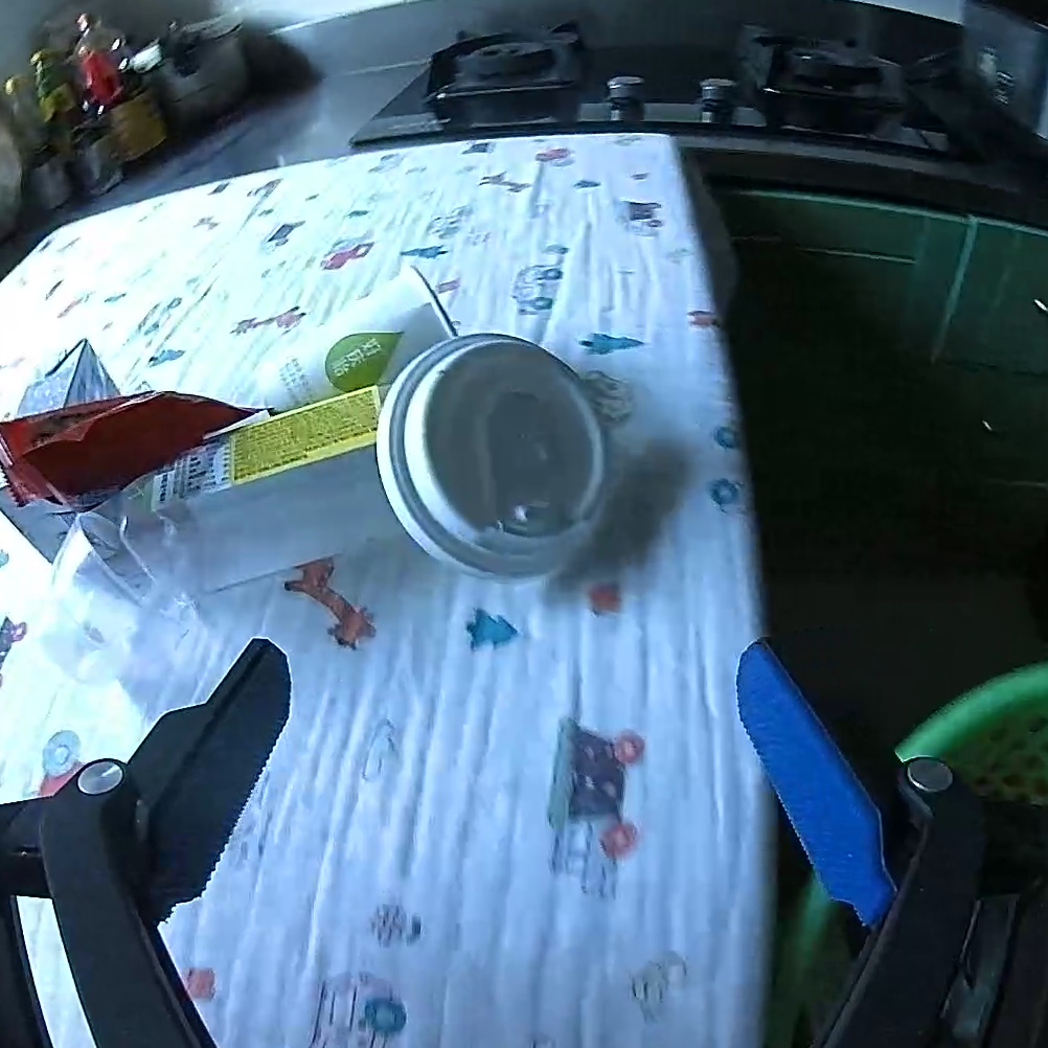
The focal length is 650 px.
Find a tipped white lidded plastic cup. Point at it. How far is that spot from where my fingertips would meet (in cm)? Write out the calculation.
Where the fingertips would meet: at (512, 652), depth ~ 12.9 cm
Tipped white lidded plastic cup: at (491, 452), depth ~ 21.8 cm
Forward = object depth - fingertip depth = 21.8 - 12.9 = 8.9 cm
Right of the fingertips ~ -0.6 cm
Down from the fingertips ~ -4.4 cm
Distance = sqrt(forward**2 + right**2 + down**2) = sqrt(8.9**2 + (-0.6)**2 + (-4.4)**2) = 9.9 cm
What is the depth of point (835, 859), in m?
0.066
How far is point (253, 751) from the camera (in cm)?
8.9
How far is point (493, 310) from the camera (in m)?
0.359
